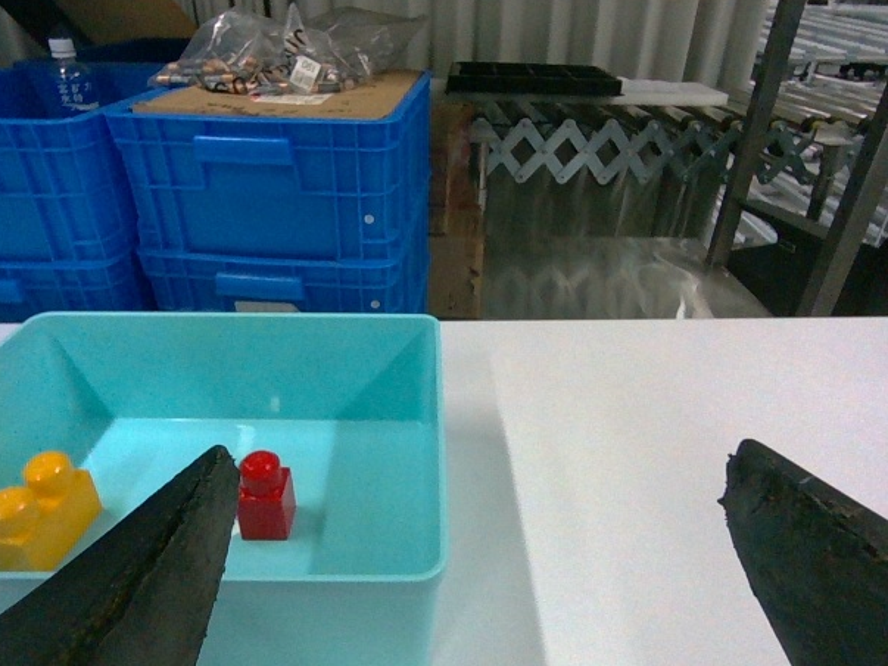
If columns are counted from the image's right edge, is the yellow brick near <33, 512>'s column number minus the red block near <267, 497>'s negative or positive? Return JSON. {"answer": "positive"}
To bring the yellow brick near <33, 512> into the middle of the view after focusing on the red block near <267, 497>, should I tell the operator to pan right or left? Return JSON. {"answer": "left"}
